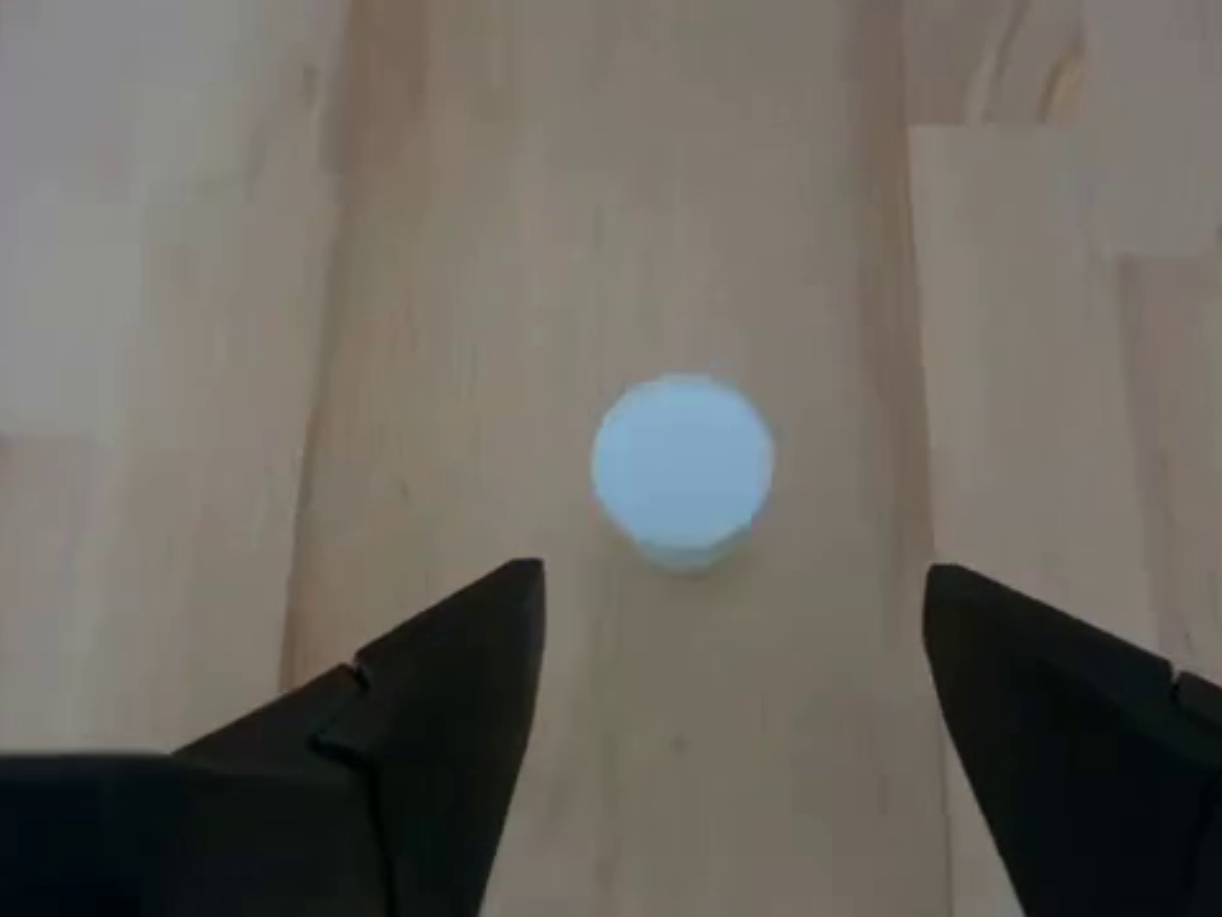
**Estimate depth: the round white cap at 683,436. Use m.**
0.12m.

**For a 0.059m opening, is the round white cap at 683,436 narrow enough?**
Yes.

